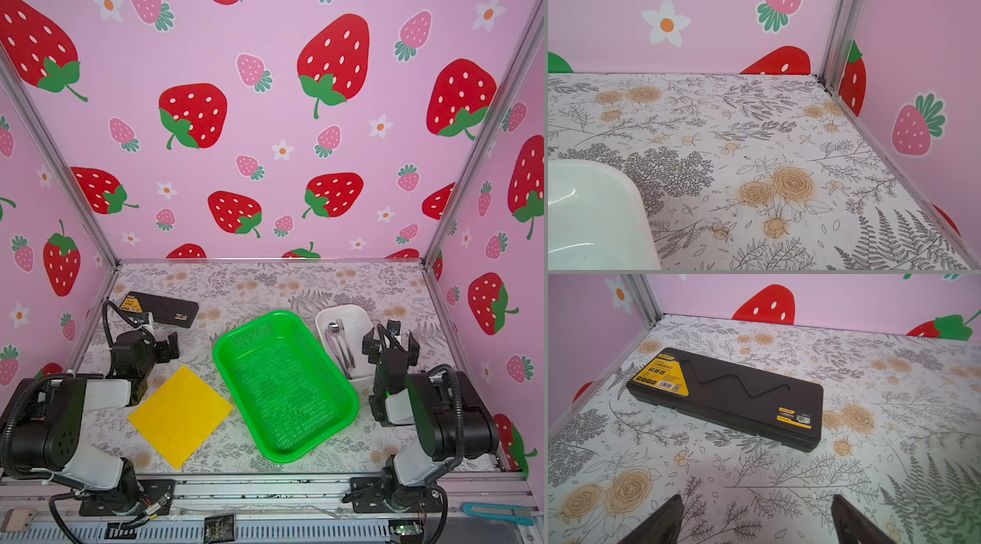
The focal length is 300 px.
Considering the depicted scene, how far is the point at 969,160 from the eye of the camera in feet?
0.980

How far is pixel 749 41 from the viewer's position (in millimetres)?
476

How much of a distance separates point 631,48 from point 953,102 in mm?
422

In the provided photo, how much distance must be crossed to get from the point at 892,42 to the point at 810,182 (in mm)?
234

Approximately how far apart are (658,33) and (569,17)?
108 millimetres

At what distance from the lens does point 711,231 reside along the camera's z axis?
233 millimetres

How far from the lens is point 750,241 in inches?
9.03

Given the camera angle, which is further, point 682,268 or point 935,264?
point 935,264

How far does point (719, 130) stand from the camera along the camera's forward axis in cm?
34.2

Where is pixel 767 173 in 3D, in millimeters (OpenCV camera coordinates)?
(3, 36, 296)

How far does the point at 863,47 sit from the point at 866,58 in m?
0.020

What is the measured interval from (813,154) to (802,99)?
116 millimetres

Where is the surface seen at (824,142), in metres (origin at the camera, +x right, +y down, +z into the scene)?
(0.072, 0.008, 0.350)

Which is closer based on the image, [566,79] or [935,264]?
[935,264]

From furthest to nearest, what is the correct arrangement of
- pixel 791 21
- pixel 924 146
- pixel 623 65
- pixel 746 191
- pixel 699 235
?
pixel 791 21 → pixel 623 65 → pixel 924 146 → pixel 746 191 → pixel 699 235

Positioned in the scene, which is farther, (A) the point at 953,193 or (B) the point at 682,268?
(A) the point at 953,193

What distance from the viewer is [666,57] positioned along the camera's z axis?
0.455 m

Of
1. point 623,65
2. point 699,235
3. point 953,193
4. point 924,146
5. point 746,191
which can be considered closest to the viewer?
point 699,235

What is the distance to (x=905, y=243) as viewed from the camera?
250mm

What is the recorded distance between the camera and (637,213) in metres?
0.159

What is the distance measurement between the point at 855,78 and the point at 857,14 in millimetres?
92

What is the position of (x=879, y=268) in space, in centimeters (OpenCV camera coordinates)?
(9.0, 9.8, 22.7)

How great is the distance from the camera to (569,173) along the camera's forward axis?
0.185 metres
